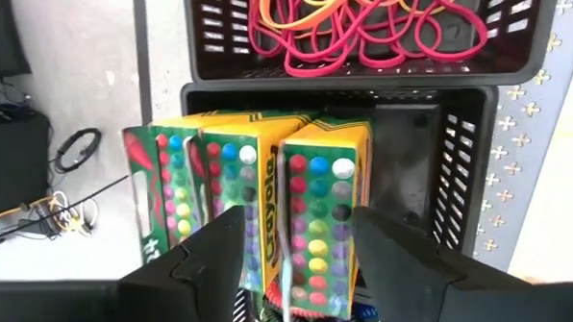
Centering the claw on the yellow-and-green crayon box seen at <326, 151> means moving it 9 mm right and 24 mm up.
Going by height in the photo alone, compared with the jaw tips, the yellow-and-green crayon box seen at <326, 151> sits higher.
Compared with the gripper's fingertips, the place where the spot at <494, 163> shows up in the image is higher.
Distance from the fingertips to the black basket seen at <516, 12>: 120 mm.
